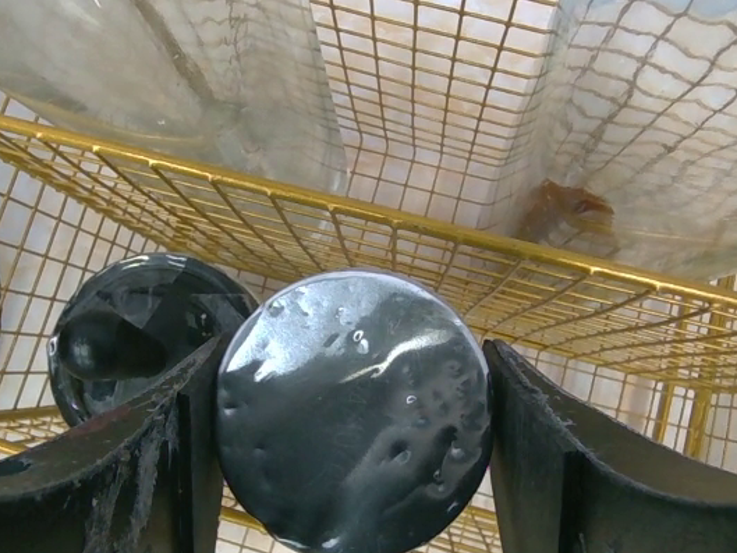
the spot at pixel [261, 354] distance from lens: 11 centimetres.
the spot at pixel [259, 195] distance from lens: 13 centimetres.
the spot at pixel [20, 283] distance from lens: 34 centimetres.
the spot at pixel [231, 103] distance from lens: 13 centimetres.
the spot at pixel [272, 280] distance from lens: 31 centimetres.
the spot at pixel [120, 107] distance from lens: 12 centimetres.
